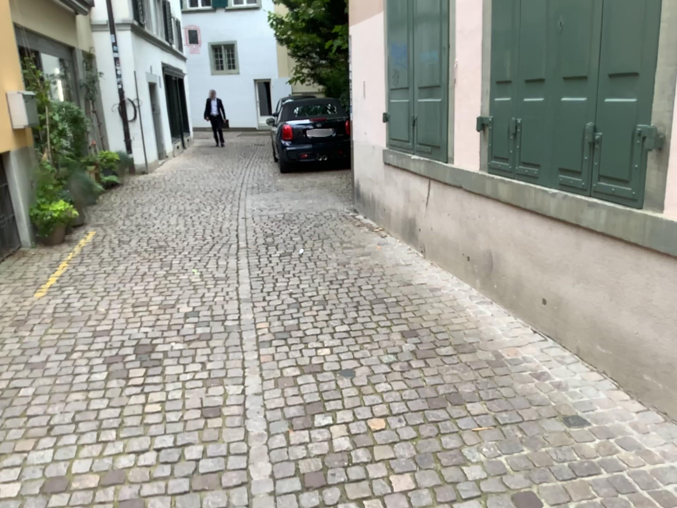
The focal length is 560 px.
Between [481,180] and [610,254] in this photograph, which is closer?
[610,254]

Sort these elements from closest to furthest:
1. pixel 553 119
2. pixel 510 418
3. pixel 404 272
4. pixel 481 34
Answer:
1. pixel 510 418
2. pixel 553 119
3. pixel 481 34
4. pixel 404 272

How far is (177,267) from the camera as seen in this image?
498 cm

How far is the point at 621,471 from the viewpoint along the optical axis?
83.0 inches

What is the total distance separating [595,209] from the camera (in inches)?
107

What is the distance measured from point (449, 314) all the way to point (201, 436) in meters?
1.85

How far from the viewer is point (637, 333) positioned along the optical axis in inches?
99.3

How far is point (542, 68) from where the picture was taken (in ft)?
9.86

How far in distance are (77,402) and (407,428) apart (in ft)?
5.36

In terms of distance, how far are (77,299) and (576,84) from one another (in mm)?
3700

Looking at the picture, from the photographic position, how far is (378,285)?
4.29m

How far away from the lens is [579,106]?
2.76 meters

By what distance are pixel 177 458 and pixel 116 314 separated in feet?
6.00

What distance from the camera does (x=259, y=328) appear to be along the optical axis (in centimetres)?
363

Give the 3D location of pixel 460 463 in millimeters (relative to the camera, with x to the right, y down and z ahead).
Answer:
(510, 835, 2221)

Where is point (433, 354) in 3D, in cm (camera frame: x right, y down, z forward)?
(57, 57, 314)

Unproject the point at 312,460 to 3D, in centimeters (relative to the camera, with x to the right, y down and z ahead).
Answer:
(-9, 85, 230)

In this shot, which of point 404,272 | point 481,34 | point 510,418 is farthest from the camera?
point 404,272

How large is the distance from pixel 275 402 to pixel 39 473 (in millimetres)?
1042

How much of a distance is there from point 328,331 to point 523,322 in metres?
1.22

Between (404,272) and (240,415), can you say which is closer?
(240,415)

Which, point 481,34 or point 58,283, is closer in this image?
point 481,34

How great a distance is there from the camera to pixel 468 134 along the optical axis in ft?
13.0
